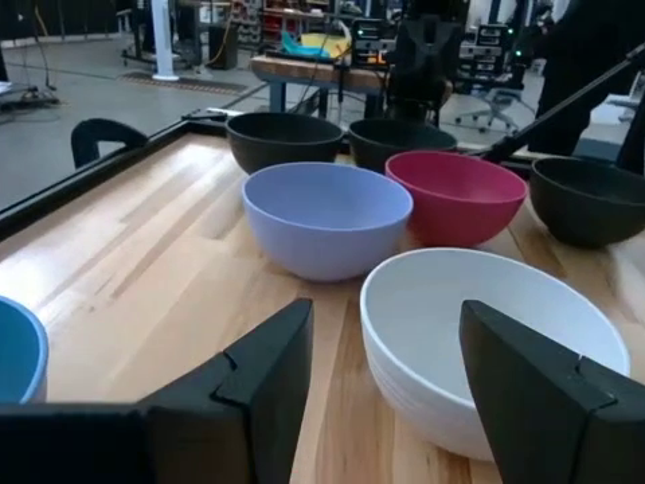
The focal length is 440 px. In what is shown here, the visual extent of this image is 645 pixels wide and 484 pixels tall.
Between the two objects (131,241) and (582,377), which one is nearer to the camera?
(582,377)

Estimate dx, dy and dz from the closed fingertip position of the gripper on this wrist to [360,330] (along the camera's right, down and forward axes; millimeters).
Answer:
(12, 49, 231)

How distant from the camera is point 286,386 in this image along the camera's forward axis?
0.078m

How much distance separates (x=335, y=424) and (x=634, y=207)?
38.3 centimetres

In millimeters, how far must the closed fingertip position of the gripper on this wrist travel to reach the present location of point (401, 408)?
139

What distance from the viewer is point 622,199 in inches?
20.06

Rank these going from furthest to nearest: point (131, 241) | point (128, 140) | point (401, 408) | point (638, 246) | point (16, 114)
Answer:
point (16, 114)
point (128, 140)
point (638, 246)
point (131, 241)
point (401, 408)

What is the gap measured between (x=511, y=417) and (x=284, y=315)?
1.95 inches

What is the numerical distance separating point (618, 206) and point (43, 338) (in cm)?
49.2

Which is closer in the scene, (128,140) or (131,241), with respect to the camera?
(131,241)

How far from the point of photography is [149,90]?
14.944 ft

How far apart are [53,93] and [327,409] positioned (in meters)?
4.708

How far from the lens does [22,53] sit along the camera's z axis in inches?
191.61

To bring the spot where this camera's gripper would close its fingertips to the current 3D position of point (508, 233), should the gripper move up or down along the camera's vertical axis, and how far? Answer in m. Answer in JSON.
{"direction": "up", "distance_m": 0.031}

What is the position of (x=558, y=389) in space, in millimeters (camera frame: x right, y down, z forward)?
(36, 22, 63)

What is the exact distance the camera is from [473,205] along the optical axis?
39.8 cm

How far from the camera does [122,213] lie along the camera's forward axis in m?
0.482

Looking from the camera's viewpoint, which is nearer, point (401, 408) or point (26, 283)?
point (401, 408)

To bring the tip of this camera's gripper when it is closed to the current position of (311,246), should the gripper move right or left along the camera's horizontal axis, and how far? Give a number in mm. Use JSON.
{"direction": "left", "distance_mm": 26}

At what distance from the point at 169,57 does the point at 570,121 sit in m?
4.991

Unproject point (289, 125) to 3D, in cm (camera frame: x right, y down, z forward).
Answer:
(-4.7, -17.0, 64.2)

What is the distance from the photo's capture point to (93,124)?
0.611 m

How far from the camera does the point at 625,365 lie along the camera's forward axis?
212mm

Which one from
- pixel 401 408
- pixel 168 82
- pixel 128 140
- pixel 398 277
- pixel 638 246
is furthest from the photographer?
pixel 168 82

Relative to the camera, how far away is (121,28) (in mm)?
5802

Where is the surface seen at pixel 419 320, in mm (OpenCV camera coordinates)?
(71, 57, 310)

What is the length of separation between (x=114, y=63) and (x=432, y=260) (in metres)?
5.991
